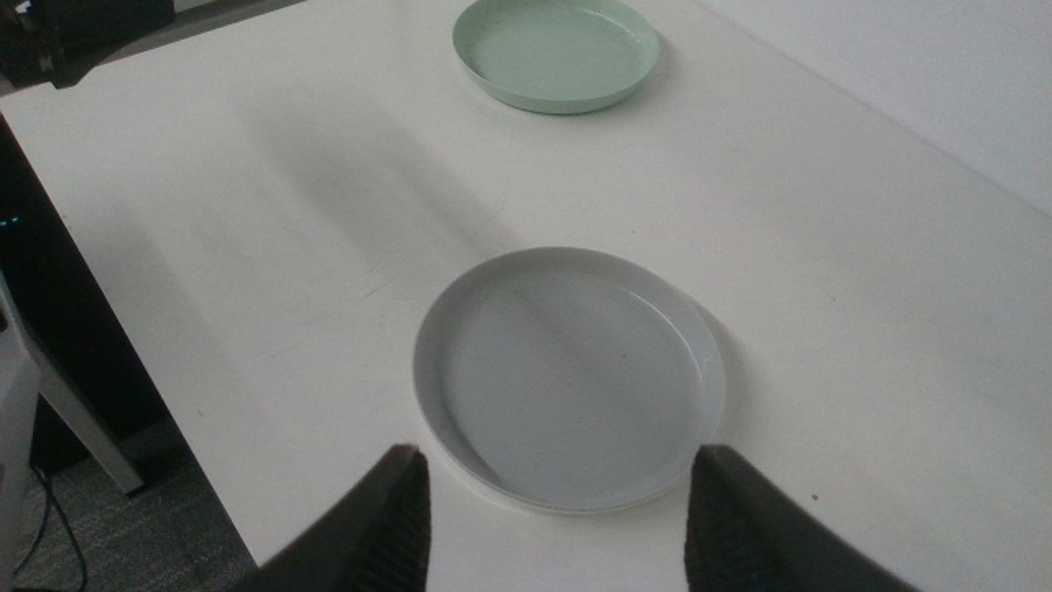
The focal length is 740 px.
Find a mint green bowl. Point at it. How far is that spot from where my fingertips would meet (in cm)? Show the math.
Where the fingertips would meet: at (567, 492), depth ≈ 11.9 cm
Mint green bowl: at (556, 55), depth ≈ 65.7 cm
Forward = object depth − fingertip depth = 65.7 − 11.9 = 53.8 cm
Right of the fingertips ≈ 2.0 cm
Down from the fingertips ≈ -24.3 cm
Straight-line distance = √(forward² + right² + down²) = √(53.8² + 2.0² + (-24.3)²) = 59.1 cm
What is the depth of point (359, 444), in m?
0.433
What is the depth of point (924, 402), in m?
0.459
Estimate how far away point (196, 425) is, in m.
0.440
